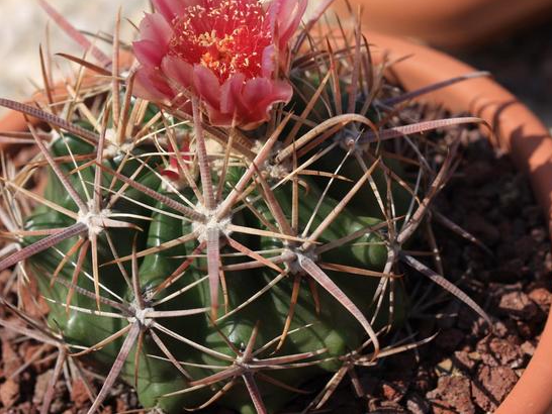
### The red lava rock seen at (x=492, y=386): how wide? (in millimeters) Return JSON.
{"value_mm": 10}

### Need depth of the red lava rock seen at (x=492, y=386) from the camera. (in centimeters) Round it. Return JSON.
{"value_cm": 42}

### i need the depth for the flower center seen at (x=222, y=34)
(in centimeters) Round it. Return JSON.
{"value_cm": 39}

